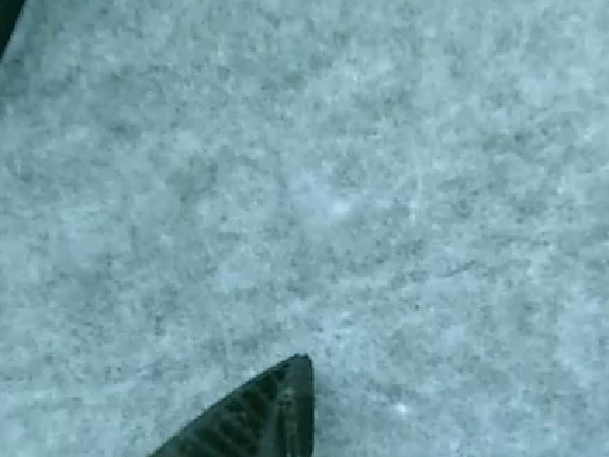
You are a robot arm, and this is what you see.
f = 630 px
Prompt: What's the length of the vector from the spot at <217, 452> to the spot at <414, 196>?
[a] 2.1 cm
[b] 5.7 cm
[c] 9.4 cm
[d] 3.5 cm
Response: b

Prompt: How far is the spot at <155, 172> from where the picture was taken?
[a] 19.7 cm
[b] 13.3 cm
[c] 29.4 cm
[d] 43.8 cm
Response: b

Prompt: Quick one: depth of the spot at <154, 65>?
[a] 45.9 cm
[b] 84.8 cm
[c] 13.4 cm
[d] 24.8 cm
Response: c

